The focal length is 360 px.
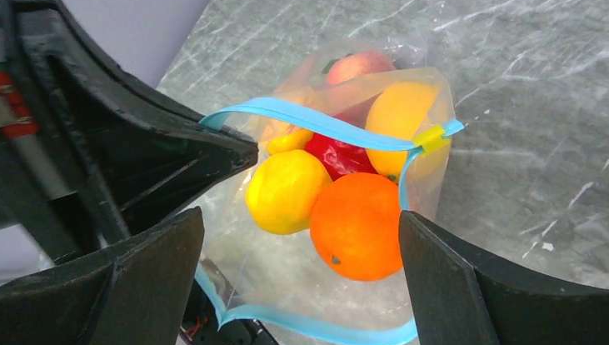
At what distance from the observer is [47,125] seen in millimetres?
109

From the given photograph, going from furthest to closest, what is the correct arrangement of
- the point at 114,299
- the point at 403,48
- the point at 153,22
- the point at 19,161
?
the point at 153,22, the point at 403,48, the point at 19,161, the point at 114,299

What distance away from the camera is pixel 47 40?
0.11 meters

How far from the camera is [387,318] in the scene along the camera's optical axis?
34.6cm

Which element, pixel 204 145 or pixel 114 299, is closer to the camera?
pixel 114 299

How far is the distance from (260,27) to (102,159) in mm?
371

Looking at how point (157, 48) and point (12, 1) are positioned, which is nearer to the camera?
point (12, 1)

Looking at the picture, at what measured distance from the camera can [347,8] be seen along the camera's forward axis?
0.41m

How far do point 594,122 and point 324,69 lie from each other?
26.3cm

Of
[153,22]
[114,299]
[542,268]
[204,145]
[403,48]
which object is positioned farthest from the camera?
[153,22]

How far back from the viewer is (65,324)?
0.07 metres

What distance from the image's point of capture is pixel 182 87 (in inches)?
20.55

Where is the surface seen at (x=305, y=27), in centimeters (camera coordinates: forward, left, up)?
(43.7, -0.1, 17.5)

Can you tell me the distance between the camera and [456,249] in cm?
9.7

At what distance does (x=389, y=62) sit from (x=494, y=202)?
0.17 meters

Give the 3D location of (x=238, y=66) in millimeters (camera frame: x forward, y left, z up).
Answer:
(479, 86, 140)

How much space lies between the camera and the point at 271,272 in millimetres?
413

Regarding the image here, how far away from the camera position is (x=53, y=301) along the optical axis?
65 mm

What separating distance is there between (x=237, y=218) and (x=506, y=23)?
1.164 ft

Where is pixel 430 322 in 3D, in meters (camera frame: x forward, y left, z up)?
(0.108, -0.038, -0.045)

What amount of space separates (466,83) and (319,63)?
165 mm

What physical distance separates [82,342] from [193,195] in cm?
12.0

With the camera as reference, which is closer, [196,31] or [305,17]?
[305,17]
